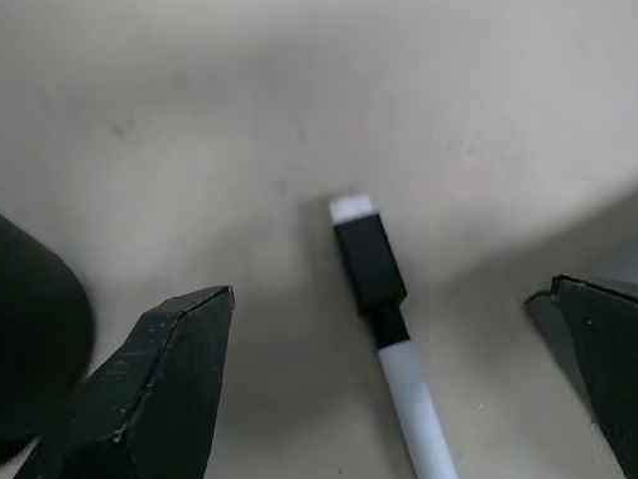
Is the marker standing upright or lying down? The marker is lying down.
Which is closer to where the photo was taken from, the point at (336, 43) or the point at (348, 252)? the point at (348, 252)
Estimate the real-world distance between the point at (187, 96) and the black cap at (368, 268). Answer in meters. roughly 0.075m
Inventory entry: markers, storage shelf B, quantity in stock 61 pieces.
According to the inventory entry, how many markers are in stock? There are 61 pieces in stock.
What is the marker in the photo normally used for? It is normally used for writing or drawing.
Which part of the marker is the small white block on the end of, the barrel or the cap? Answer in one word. Cap
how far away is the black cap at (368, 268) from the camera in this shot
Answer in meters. roughly 0.134m
